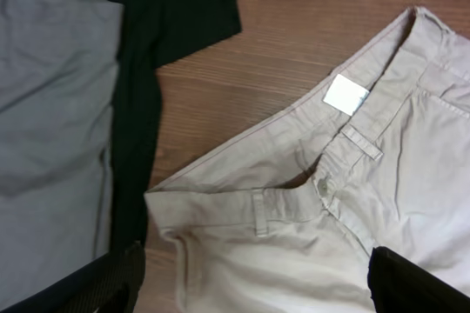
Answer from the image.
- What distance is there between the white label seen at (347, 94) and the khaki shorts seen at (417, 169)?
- 12.6 centimeters
